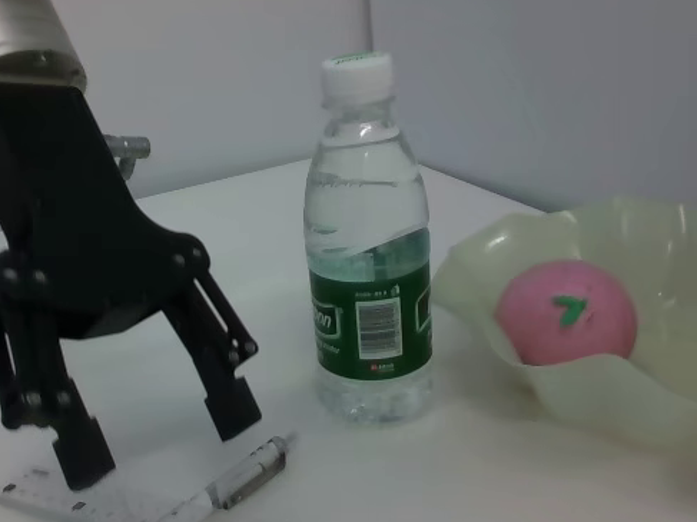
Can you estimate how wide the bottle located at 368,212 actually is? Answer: Approx. 0.057m.
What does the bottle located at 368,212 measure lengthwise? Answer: Approx. 0.177m.
